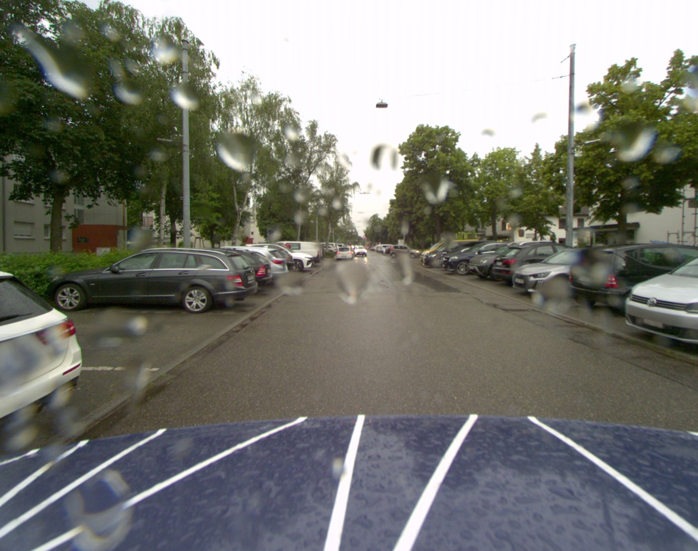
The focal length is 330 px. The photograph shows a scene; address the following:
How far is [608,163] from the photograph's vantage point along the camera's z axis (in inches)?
605

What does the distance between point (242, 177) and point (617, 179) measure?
28.7 m

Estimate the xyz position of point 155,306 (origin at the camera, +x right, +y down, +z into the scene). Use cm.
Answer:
(-425, 67, 763)

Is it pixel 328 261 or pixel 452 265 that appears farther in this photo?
pixel 328 261

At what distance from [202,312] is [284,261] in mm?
5857

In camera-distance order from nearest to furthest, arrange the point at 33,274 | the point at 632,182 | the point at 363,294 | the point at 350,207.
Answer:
the point at 33,274
the point at 363,294
the point at 632,182
the point at 350,207

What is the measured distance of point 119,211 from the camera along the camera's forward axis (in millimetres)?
34290

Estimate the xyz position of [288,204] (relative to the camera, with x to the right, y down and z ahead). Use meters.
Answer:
(-6.20, -7.47, 34.45)

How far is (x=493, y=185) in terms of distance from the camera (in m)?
32.0

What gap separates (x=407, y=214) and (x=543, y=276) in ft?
141

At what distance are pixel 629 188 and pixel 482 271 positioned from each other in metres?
11.1

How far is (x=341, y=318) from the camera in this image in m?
7.71

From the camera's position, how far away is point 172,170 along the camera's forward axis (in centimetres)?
1791

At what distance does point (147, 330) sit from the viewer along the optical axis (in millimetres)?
6769

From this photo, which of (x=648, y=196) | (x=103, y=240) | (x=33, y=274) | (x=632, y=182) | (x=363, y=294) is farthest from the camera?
(x=103, y=240)

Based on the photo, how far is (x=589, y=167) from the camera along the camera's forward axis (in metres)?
15.6

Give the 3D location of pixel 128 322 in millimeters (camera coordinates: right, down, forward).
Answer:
(-4698, 977, 7421)

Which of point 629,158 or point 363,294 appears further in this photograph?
point 629,158

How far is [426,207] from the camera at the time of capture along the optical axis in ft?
101

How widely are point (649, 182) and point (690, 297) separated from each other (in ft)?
58.8

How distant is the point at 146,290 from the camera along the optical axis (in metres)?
7.59

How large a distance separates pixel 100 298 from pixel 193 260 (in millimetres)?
2077
